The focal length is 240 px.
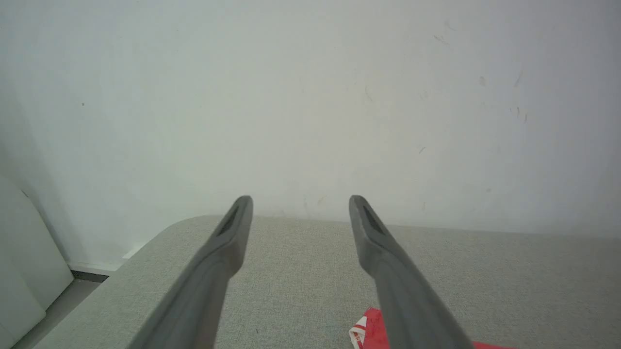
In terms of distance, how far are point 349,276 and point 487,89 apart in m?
0.401

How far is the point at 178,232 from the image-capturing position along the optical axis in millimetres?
404

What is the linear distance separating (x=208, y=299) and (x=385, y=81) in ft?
1.453

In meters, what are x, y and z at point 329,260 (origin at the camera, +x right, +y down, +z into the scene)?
(0.028, 0.130, 0.332)

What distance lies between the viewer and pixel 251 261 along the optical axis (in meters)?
0.329

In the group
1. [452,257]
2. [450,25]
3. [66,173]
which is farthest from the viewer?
[66,173]

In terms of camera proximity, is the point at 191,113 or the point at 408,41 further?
the point at 191,113

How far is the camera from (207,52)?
440 mm

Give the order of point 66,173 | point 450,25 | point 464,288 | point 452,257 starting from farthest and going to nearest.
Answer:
point 66,173 > point 450,25 > point 452,257 > point 464,288

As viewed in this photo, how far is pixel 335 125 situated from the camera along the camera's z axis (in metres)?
0.466

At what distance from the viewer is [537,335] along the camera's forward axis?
21.5cm

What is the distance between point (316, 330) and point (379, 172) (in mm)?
330

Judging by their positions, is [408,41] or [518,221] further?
[518,221]

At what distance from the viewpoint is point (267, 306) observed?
26.0 centimetres

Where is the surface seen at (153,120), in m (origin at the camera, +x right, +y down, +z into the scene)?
(-0.334, -0.100, 0.503)

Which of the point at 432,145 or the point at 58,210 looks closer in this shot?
the point at 432,145

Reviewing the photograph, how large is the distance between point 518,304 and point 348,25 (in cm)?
45.4

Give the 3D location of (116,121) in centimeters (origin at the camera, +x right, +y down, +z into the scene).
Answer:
(-42.7, -10.2, 51.4)

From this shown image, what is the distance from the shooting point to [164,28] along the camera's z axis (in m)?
0.432

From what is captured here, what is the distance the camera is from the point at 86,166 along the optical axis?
570 millimetres

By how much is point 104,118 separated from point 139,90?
0.392ft

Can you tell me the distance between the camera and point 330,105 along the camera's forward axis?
0.453 m

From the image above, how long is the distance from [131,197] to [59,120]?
9.43 inches
